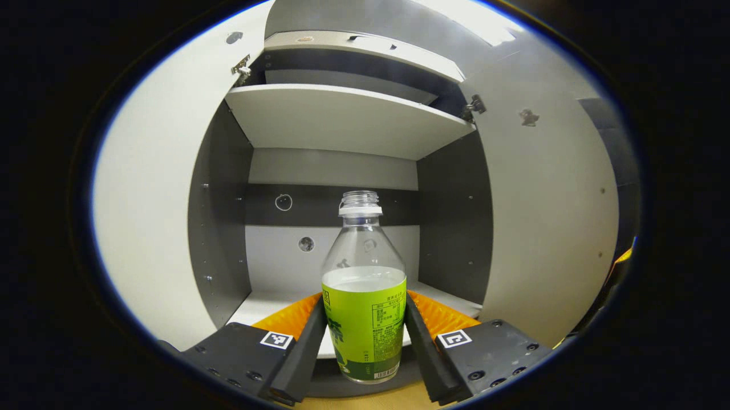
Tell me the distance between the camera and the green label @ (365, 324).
0.092 meters.
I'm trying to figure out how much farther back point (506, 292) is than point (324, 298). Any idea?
0.108 meters.
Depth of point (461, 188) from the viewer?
0.372 meters.
